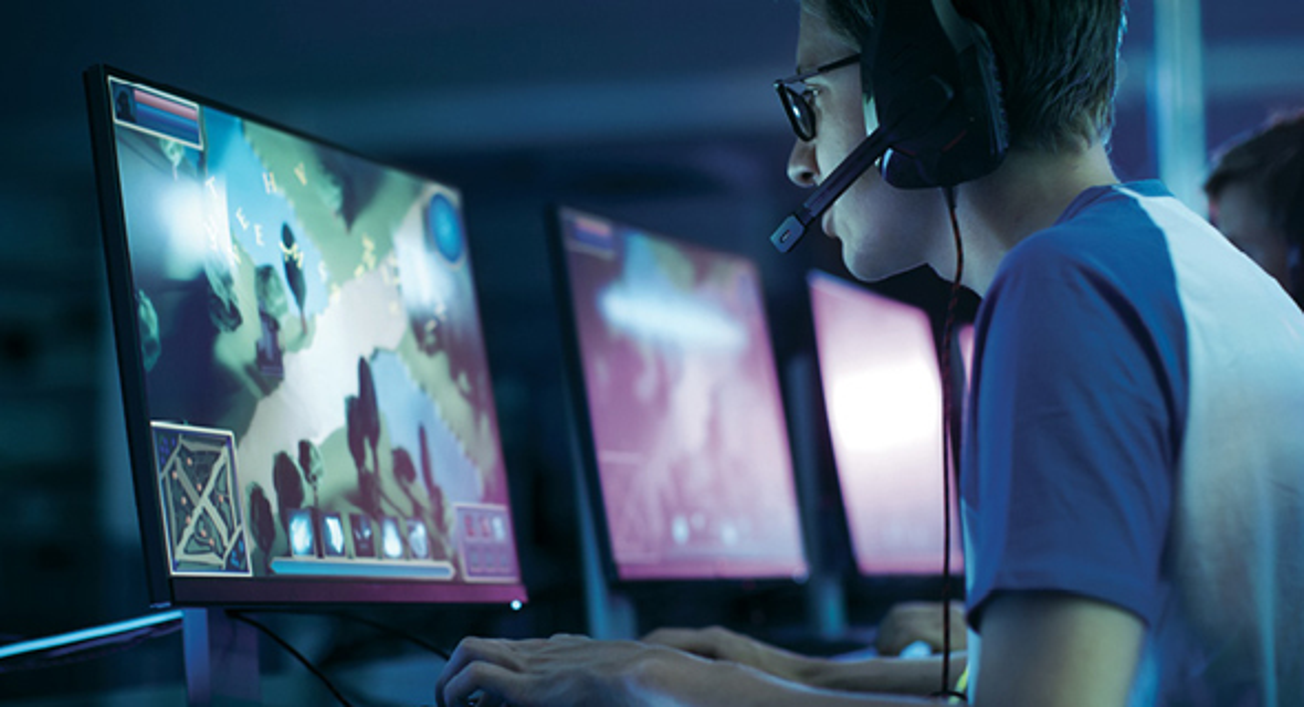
Of the second monitor at column 677, row 407 and the eyeglasses, which one is farther from the camera?

I think the second monitor.

How much is the distance from the second monitor at column 677, row 407 to the microphone at column 829, row 191?

Around 0.59 metres.

depth from camera for the computer monitor at column 295, row 363

Maybe 1.31 metres.

distance from camera to the microphone?

1.24 metres from the camera.

